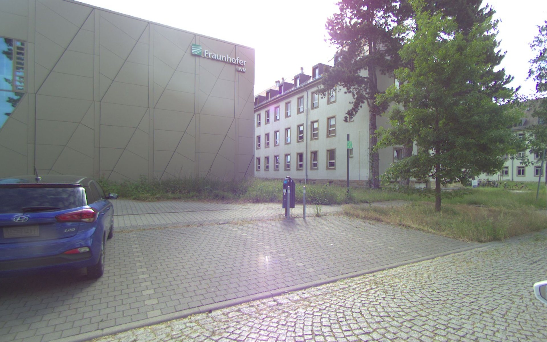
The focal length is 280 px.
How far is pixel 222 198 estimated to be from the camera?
13771 mm

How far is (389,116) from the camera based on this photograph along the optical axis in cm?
1226

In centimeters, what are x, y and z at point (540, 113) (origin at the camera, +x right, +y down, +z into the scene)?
(3559, -776, 3774)

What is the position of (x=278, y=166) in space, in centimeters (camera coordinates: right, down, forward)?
(40, -83, 4017)

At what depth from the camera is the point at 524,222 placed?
28.2ft

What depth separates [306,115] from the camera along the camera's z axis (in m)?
34.4

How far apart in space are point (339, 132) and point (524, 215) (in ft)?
69.7

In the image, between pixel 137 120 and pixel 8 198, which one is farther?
pixel 137 120

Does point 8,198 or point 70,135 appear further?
point 70,135

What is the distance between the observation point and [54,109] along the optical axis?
14.5m

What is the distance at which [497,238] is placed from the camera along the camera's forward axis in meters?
7.32

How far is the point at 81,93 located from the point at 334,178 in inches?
901

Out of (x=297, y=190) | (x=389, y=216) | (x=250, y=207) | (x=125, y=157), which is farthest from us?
(x=125, y=157)

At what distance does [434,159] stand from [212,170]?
43.6 ft

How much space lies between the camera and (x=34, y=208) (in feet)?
12.0

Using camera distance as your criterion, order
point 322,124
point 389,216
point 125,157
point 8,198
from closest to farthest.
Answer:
1. point 8,198
2. point 389,216
3. point 125,157
4. point 322,124

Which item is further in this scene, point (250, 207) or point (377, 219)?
point (250, 207)

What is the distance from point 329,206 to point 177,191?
752 cm

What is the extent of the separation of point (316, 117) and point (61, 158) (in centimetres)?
2459

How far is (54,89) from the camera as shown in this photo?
14520 mm

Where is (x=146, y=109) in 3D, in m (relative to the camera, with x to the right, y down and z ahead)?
(-7.67, -3.66, 16.66)

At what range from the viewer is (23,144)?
45.5 ft

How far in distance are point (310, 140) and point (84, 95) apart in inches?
926
